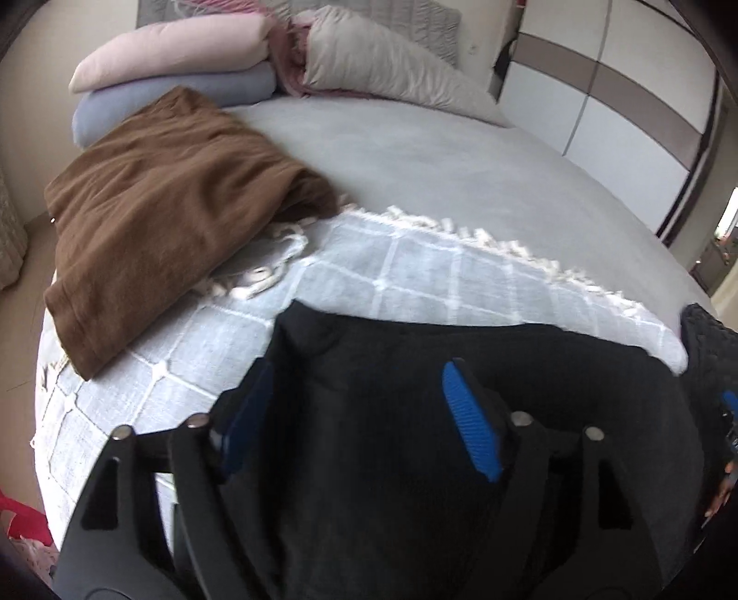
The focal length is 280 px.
Input: Along the viewing direction, how far away is the large black garment at column 531, row 383? Reply in plain English.
Output: Along the camera's viewing axis, the large black garment at column 531, row 383 is 17.3cm out.
Input: Which of these is closer to the viewer: pixel column 263, row 472 or the folded brown garment at column 162, row 208? Reply in plain English.
Output: Comparing how far pixel column 263, row 472 and the folded brown garment at column 162, row 208 are from the camera, the nearer is pixel column 263, row 472.
Input: Find how much deeper pixel column 414, row 175 is than the white checked throw at column 415, row 277 in this image. Reply in plain English.
Output: The front-to-back separation from the white checked throw at column 415, row 277 back to pixel column 414, row 175 is 15.8cm.
Input: Estimate how far from the lens pixel column 434, row 272 is. Reply in plain English.
Output: Pixel column 434, row 272 is at a depth of 26.2cm.
